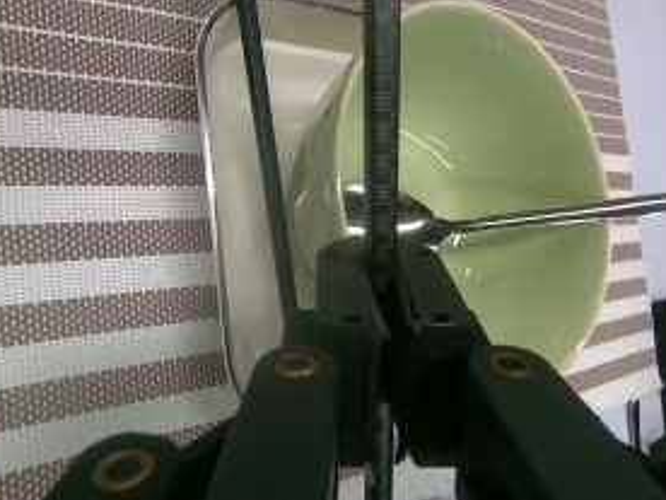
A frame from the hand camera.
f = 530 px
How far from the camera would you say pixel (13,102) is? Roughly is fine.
6 in.
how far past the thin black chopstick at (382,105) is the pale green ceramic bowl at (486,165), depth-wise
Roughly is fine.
5 in.
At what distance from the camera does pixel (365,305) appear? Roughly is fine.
3 in.
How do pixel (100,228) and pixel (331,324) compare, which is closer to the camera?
Pixel (331,324).
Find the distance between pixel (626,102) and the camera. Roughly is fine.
14 in.
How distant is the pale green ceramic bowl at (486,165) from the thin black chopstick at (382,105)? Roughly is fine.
6 in.
